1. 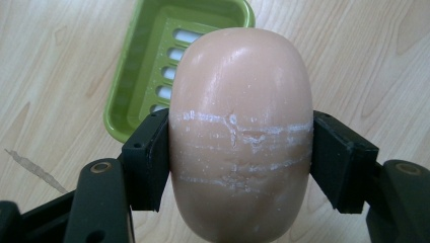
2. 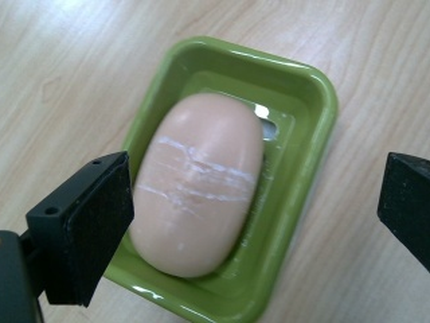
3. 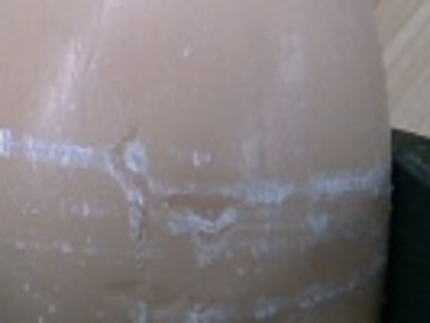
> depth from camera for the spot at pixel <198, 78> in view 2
6.7 in
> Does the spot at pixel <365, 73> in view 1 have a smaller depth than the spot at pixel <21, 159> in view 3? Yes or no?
No
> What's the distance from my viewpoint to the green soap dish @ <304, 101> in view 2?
6.0 in
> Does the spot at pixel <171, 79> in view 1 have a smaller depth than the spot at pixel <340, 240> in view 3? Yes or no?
No
